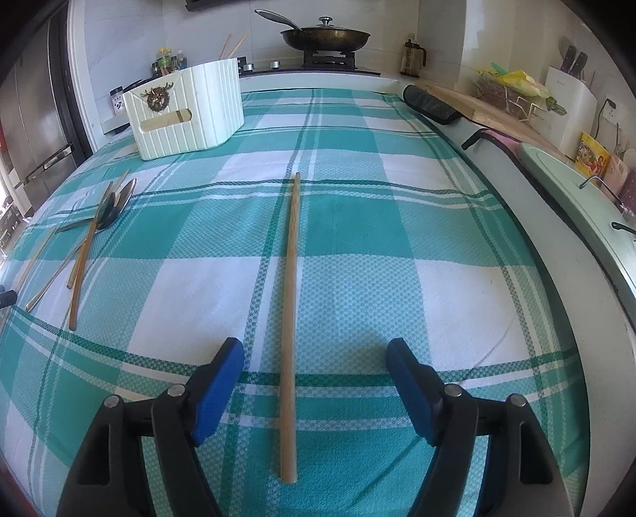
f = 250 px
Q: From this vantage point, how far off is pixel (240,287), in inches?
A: 5.6 in
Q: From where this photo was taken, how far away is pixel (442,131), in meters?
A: 0.296 m
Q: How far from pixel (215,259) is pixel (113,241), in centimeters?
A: 12.6 cm
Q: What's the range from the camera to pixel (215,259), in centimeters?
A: 15.7 cm
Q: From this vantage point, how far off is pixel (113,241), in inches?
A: 6.8 in
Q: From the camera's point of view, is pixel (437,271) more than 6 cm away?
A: Yes
